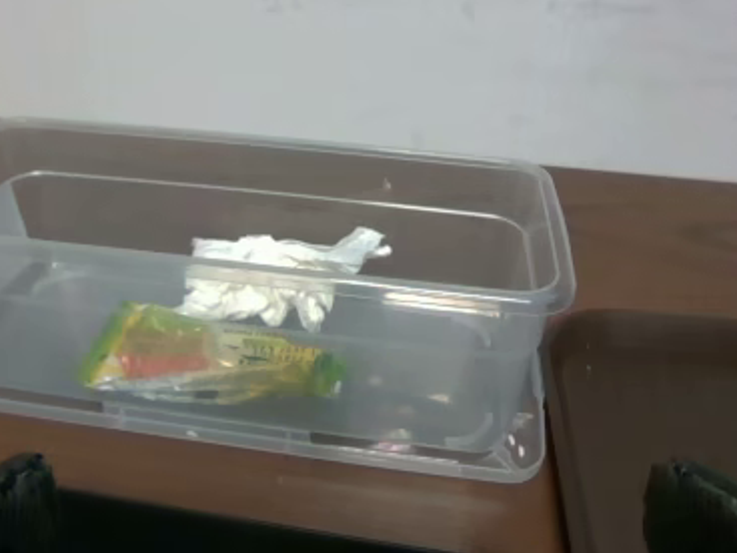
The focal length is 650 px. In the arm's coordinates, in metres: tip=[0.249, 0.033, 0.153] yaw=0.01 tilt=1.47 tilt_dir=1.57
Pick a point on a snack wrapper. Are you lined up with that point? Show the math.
Snack wrapper: pixel (167, 357)
Spot straight below the gripper: below the picture
Error right in the picture ≈ -0.081 m
Error up in the picture ≈ 0.172 m
Picture right, in the arm's axes = (cos(yaw), sin(yaw)) = (cos(0.01), sin(0.01)) = (1.000, 0.010)
Picture up, in the arm's axes = (-sin(yaw), cos(yaw)) = (-0.010, 1.000)
Move = error right × picture right + error up × picture up = -0.081 × (1.000, 0.010) + 0.172 × (-0.010, 1.000) = (-0.083, 0.171) m
Target = tip + move = (0.249, 0.033) + (-0.083, 0.171) = (0.166, 0.204) m
Length of the move = √((-0.083)² + 0.171²) = 0.190 m
Lined up (within 0.02 m)? 0.190 ≥ 0.02, so no
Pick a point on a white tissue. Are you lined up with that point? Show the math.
White tissue: pixel (219, 299)
Spot straight below the gripper: below the picture
Error right in the picture ≈ -0.051 m
Error up in the picture ≈ 0.161 m
Picture right, in the arm's axes = (cos(yaw), sin(yaw)) = (cos(0.01), sin(0.01)) = (1.000, 0.010)
Picture up, in the arm's axes = (-sin(yaw), cos(yaw)) = (-0.010, 1.000)
Move = error right × picture right + error up × picture up = -0.051 × (1.000, 0.010) + 0.161 × (-0.010, 1.000) = (-0.053, 0.160) m
Target = tip + move = (0.249, 0.033) + (-0.053, 0.160) = (0.196, 0.193) m
Length of the move = √((-0.053)² + 0.160²) = 0.169 m
Lined up (within 0.02 m)? 0.169 ≥ 0.02, so no
